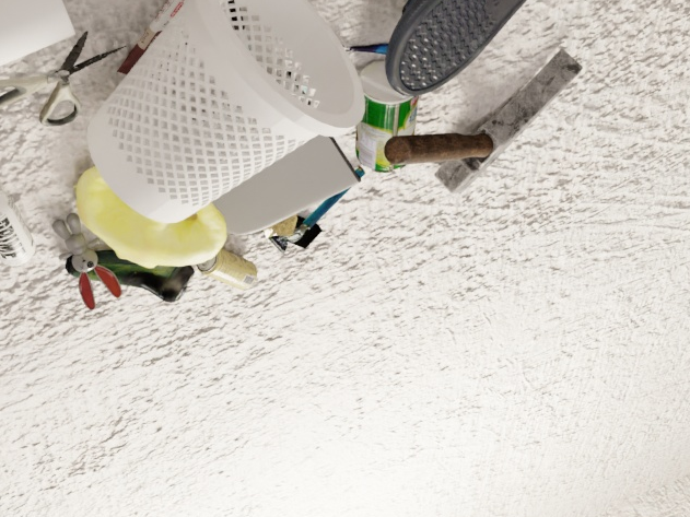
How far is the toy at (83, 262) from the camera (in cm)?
110.7
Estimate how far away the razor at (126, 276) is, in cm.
115.8
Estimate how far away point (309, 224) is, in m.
1.22
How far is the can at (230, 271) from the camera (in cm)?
123.9
